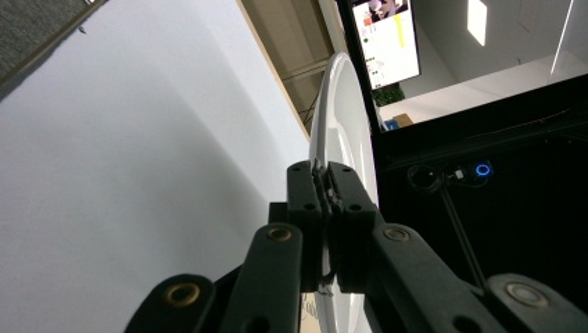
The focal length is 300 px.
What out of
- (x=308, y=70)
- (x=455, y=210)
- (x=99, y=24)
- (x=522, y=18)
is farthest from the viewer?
(x=522, y=18)

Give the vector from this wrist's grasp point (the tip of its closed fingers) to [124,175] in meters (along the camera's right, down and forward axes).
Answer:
(-0.091, -0.003, 0.031)

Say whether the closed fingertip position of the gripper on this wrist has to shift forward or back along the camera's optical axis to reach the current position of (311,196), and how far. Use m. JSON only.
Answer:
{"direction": "back", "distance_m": 0.023}

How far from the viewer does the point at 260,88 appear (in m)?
0.364

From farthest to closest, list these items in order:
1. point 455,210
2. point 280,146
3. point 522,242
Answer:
point 455,210, point 522,242, point 280,146

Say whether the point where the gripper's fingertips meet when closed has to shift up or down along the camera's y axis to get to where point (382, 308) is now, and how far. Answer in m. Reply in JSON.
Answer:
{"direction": "down", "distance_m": 0.026}

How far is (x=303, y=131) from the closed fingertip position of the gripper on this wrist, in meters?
0.412

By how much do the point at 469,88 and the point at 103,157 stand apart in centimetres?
257.9

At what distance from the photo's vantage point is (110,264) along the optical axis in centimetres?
12.6

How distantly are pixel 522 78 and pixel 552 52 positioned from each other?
0.361 metres

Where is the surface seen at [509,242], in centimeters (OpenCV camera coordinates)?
(78.4, 27.5, 108.7)

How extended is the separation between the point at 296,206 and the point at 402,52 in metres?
1.877

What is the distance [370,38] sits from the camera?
1.671m

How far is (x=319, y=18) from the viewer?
1.436 metres

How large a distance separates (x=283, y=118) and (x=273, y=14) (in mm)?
1206

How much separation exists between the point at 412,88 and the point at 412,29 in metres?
1.727

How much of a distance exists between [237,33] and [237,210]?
0.695 ft

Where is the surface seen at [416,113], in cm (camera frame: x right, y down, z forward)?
(91.7, -40.2, 225.2)

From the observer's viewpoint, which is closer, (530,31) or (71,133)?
(71,133)

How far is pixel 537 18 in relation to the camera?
226.5cm

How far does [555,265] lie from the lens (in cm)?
100.2

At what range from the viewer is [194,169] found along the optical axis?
0.199 metres

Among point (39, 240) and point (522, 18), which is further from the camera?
point (522, 18)

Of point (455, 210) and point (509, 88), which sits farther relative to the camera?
point (509, 88)

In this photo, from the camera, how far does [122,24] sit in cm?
17.0

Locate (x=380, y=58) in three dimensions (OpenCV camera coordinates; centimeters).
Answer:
(50.5, -63.0, 175.6)

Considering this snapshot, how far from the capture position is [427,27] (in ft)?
11.529
